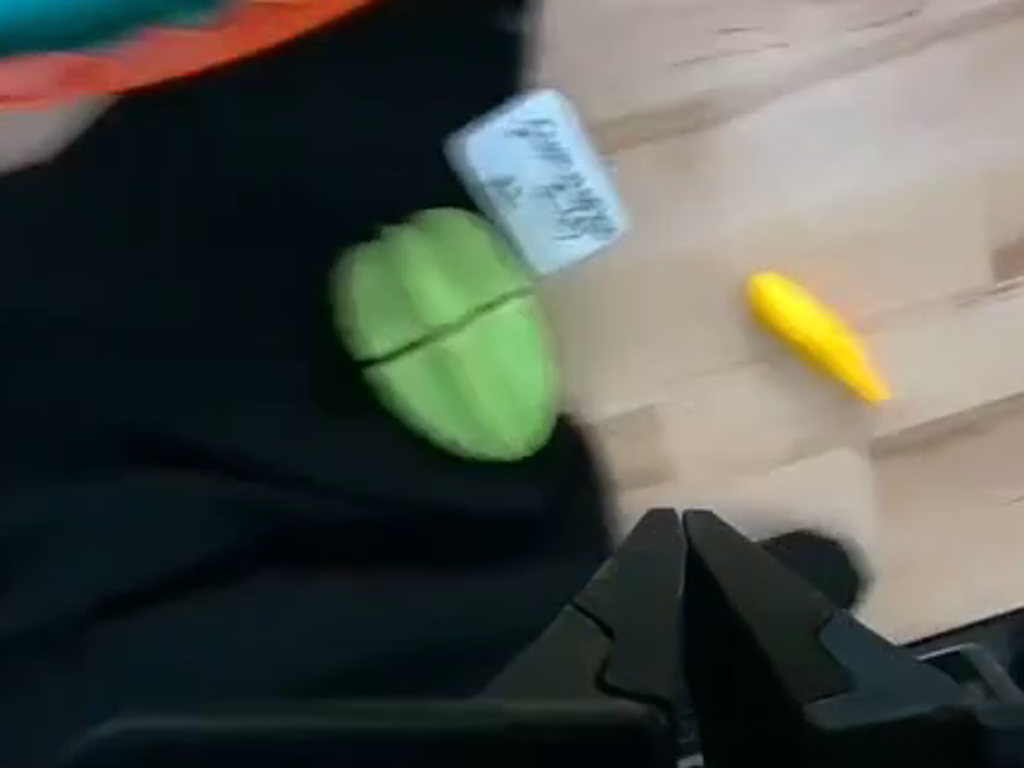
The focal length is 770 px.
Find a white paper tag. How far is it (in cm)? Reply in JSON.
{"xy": [526, 160], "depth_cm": 23.8}
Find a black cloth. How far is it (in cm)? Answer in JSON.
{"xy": [167, 531], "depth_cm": 24.3}
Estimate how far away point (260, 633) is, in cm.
25.3
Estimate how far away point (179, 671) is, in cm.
24.8
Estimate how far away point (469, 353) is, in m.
0.217
